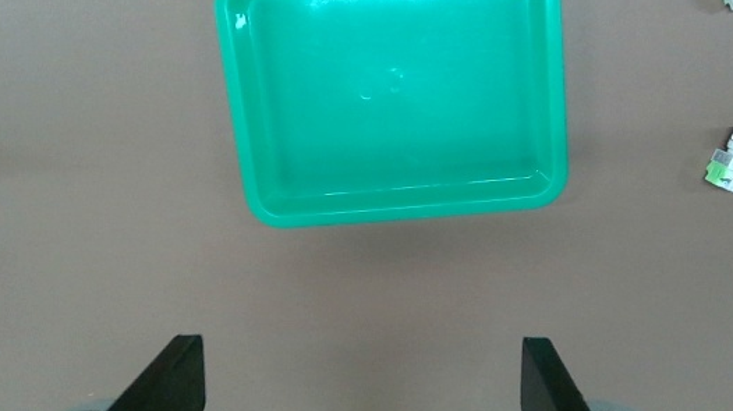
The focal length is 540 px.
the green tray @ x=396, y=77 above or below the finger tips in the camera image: above
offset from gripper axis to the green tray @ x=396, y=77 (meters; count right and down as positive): [+0.007, -0.097]
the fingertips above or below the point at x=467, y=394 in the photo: above
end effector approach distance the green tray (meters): 0.400
